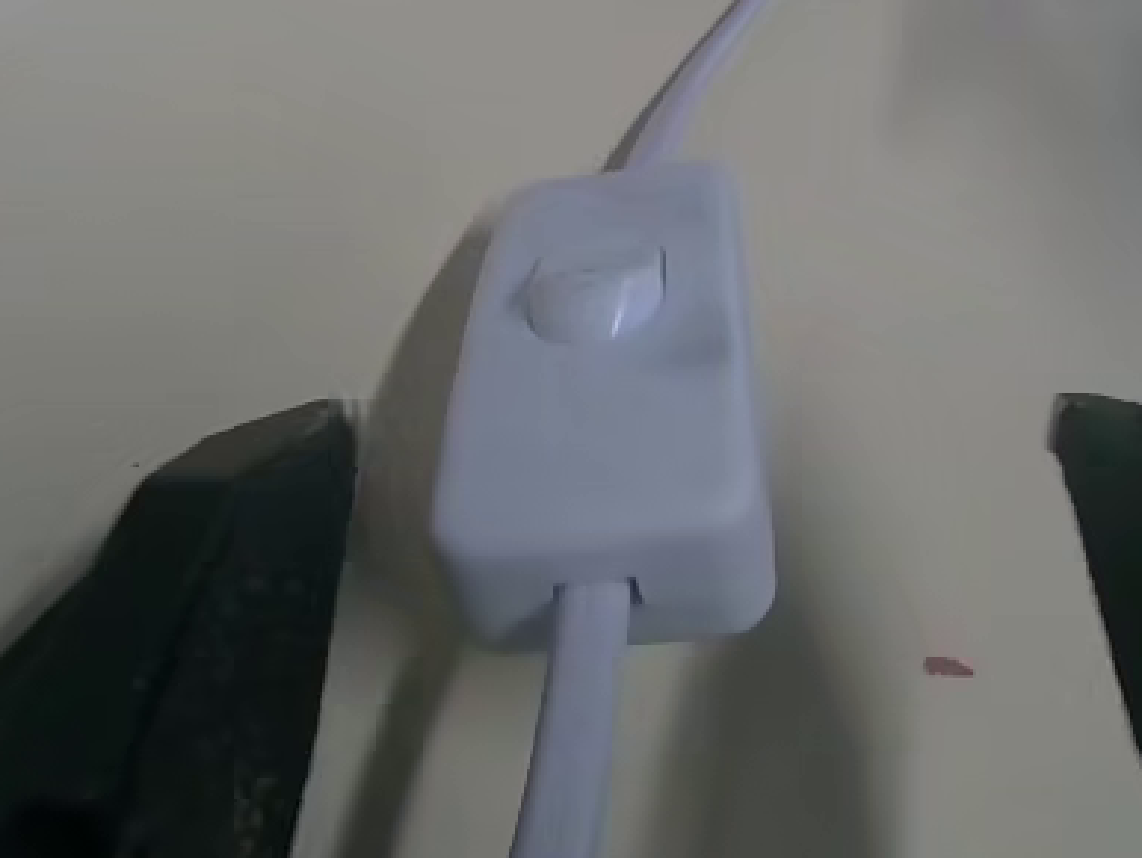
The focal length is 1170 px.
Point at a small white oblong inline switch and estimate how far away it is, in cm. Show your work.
Pixel: (590, 297)
Opposite edges: (528, 294), (661, 294)
Apparent size = 661 - 528 = 133 px
Physical size ≈ 1.2 cm
Depth = focal length · physical size / apparent size = 1170 · 1.2 / 133 = 10.6 cm
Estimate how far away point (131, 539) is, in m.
0.073
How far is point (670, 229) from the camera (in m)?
0.113
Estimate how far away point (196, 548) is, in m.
0.071
